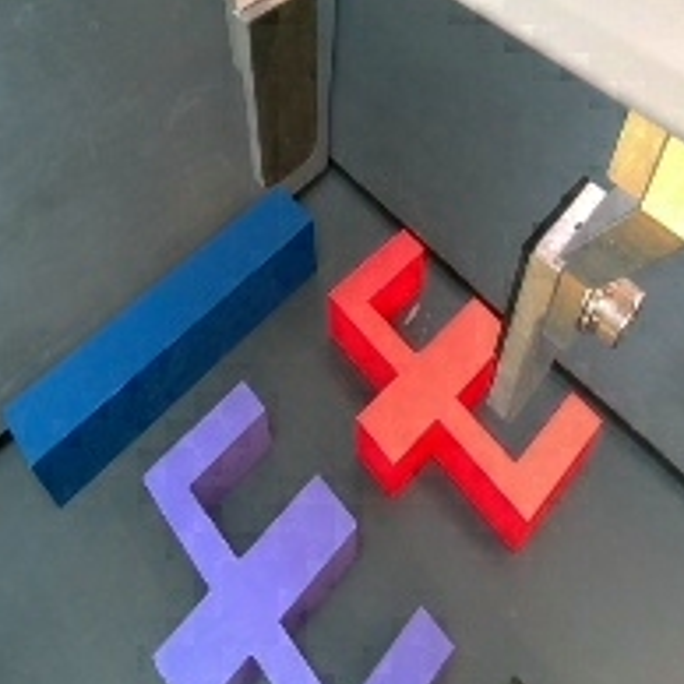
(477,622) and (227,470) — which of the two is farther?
(227,470)

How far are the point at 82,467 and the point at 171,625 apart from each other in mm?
87

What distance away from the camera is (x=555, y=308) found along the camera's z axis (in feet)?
0.39

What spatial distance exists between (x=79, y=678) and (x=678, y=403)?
0.34 m

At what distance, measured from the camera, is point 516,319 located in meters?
0.13

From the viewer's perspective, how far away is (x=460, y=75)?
38.4 cm

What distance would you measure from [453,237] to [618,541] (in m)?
0.18

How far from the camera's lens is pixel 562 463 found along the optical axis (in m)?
0.29

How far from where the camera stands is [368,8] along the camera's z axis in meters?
0.43

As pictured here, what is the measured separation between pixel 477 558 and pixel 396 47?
11.06 inches

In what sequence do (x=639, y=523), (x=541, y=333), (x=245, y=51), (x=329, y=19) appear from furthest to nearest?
1. (x=329, y=19)
2. (x=639, y=523)
3. (x=245, y=51)
4. (x=541, y=333)

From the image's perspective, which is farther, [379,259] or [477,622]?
[379,259]

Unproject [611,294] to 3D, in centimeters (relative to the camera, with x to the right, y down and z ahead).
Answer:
(5.6, -0.7, 11.3)

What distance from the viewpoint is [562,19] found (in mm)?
66

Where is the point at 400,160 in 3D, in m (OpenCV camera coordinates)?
(0.043, -0.100, 0.410)

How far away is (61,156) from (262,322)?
0.472ft

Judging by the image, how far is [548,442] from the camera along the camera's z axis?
0.963 ft

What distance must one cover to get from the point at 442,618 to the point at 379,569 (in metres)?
0.04

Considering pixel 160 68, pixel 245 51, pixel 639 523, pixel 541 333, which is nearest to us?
pixel 541 333

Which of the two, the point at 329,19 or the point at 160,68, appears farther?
the point at 329,19

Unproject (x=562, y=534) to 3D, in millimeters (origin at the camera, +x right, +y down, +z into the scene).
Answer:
(122, 80, 300)

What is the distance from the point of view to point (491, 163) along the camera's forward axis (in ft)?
1.22

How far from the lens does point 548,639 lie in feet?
0.90
